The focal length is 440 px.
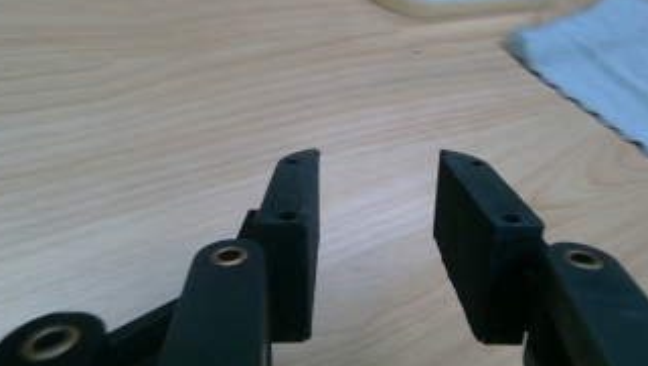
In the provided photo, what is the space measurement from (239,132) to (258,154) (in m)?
0.01

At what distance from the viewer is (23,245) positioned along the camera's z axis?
13.2 cm

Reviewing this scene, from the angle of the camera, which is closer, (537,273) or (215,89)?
(537,273)

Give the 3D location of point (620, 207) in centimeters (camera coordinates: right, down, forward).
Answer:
(14.1, 1.2, 20.4)

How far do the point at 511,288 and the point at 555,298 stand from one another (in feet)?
0.04

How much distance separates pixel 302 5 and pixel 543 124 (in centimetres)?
14.9

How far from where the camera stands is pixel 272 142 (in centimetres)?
17.9

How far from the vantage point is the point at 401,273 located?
0.15 meters

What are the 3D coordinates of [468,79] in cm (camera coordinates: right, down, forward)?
(8.1, -5.8, 24.0)

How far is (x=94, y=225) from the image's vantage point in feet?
0.46

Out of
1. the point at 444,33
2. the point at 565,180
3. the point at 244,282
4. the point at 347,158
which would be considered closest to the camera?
the point at 244,282

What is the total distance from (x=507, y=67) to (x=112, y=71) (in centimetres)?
21.4

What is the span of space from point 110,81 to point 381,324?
141 mm

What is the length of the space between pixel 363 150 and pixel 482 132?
0.224ft

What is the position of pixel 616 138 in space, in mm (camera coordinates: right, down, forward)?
(164, -25, 239)

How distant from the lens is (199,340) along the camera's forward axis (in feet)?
0.17

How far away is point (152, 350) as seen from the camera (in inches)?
2.50

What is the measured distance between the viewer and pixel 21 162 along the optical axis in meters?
0.15

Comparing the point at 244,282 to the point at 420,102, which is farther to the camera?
the point at 420,102

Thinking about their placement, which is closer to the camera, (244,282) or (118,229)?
(244,282)

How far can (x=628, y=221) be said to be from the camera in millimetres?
200

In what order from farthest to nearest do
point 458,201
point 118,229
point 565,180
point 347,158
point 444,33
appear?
point 444,33, point 565,180, point 347,158, point 118,229, point 458,201

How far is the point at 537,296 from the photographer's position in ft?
0.23
